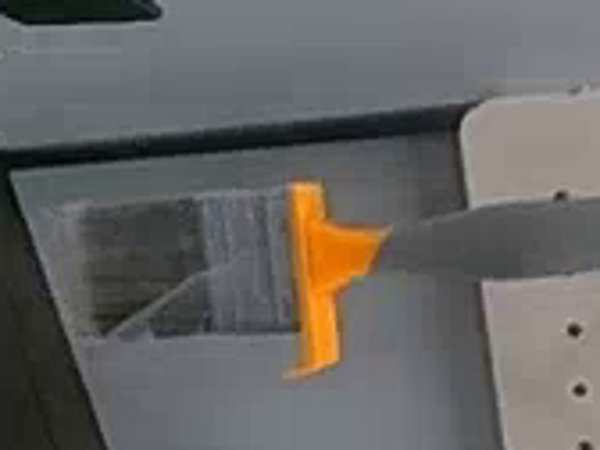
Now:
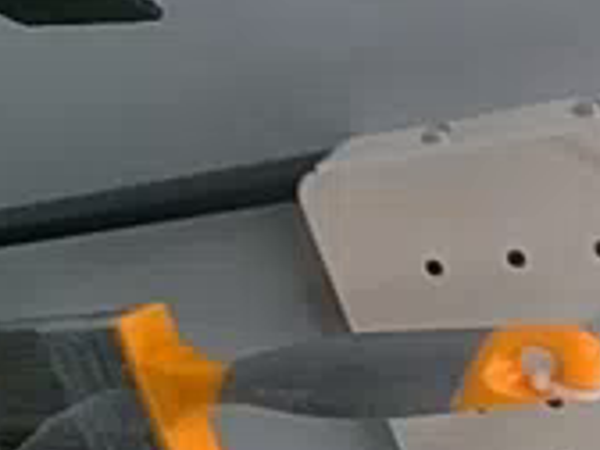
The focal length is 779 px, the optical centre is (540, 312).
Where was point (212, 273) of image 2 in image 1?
[346, 207]
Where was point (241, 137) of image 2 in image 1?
[405, 87]
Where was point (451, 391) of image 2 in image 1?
out of view
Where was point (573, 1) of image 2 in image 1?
out of view
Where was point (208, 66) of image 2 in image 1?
[394, 24]
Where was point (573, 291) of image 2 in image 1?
out of view
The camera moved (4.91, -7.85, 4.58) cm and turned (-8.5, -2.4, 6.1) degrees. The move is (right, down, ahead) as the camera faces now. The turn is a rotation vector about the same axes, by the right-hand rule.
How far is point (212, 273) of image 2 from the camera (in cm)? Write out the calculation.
Same point in image 1: (346, 207)
Lens distortion: small
With the camera's turn undone = (346, 207) rotated by (8.5, 2.4, -6.1) degrees = (359, 108)
Parallax in y = 108 − 273 = -165 px
Pixels from centre = 108 − 312 = -204 px
Depth = (focal length × move down − pixels from centre × move ahead) / parallax = (779 × (-7.85) − (-204) × 4.58) / (-165) = (-6115.15 − (-934.32)) / (-165) = -5180.83 / (-165) = 31.4 cm
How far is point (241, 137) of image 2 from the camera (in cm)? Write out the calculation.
Same point in image 1: (405, 87)
Lens distortion: small
With the camera's turn undone = (405, 87) rotated by (8.5, 2.4, -6.1) degrees = (401, -27)
Parallax in y = -27 − 137 = -164 px
Pixels from centre = -27 − 312 = -339 px
Depth = (focal length × move down − pixels from centre × move ahead) / parallax = (779 × (-7.85) − (-339) × 4.58) / (-164) = (-6115.15 − (-1552.62)) / (-164) = -4562.53 / (-164) = 27.8 cm
